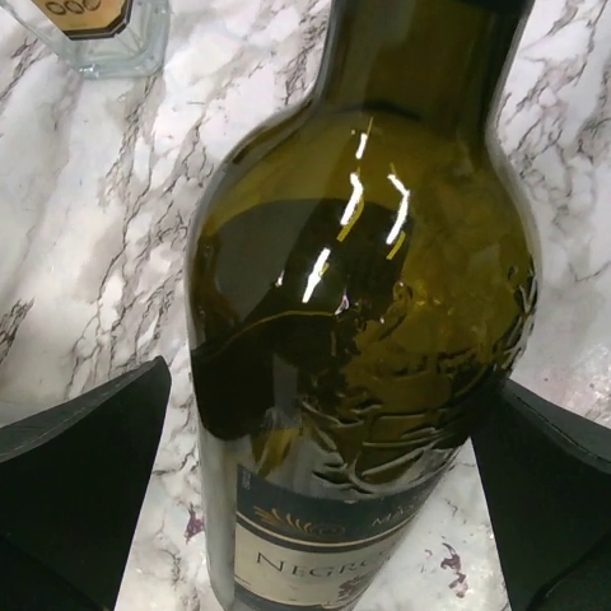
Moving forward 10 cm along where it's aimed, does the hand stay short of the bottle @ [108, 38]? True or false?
true
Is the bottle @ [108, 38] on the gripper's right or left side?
Hmm, left.
